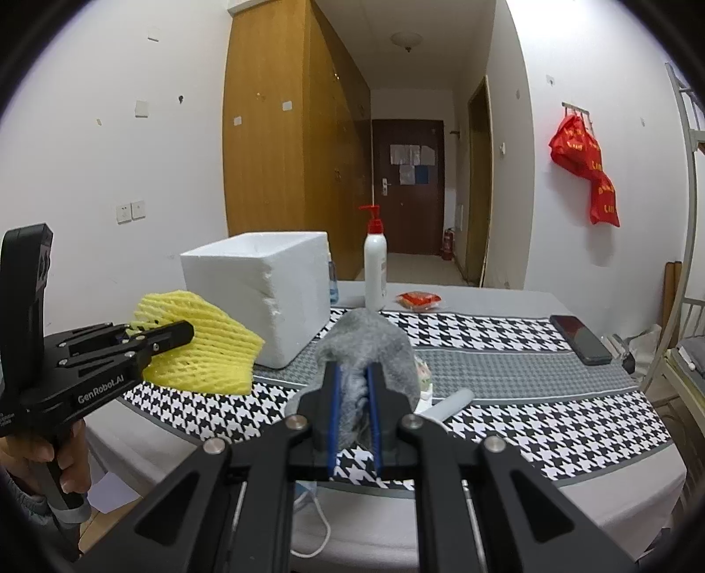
If I'm looking through this camera, how far away is the surface at column 422, row 203 (metres)?
about 3.69m
What's the camera's distance to the sock at column 375, row 353 (metres)?
about 0.13m
So which is further, the surface at column 291, row 164 or the surface at column 374, row 113?
the surface at column 374, row 113
The surface at column 171, row 217: how much farther than the surface at column 462, row 386 (metres)?
about 0.84m
Could you estimate how far the surface at column 280, row 452 is from the camera (metres)?
about 0.07m
